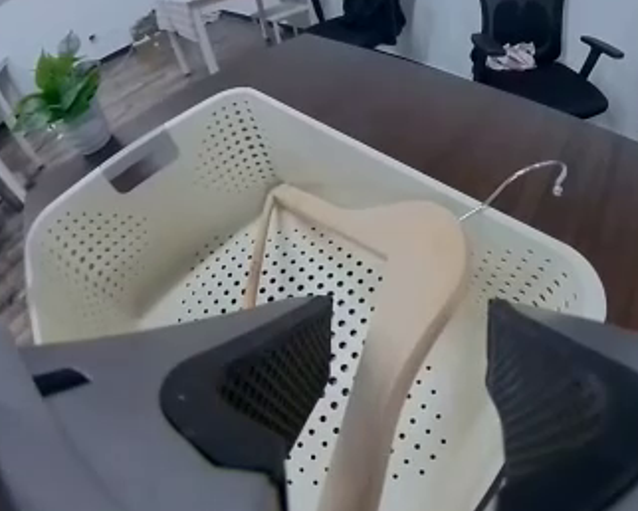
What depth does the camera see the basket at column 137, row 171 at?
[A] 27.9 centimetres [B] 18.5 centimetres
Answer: A
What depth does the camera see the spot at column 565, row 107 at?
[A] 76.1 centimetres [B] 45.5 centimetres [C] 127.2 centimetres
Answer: A
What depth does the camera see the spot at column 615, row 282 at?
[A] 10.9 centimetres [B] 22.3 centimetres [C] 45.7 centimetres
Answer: B
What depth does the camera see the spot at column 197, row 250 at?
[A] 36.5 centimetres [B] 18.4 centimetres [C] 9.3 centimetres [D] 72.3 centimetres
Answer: A
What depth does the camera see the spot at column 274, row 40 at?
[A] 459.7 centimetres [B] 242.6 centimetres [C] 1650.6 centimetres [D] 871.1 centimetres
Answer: B
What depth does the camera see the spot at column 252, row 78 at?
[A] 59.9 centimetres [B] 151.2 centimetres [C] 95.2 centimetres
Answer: A
